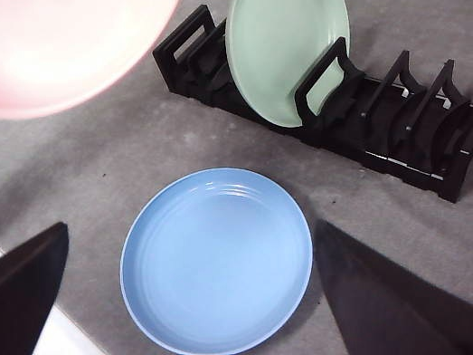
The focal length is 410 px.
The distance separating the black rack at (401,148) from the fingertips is 15 inches.
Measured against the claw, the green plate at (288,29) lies right.
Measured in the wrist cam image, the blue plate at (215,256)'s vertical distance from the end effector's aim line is 8 inches down.
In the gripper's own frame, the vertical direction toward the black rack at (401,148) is down.
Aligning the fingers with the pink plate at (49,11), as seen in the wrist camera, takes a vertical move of 2 inches up.
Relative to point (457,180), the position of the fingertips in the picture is lower.
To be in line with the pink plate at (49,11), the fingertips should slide 4 inches to the left.
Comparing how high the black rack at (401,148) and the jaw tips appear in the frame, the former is higher.
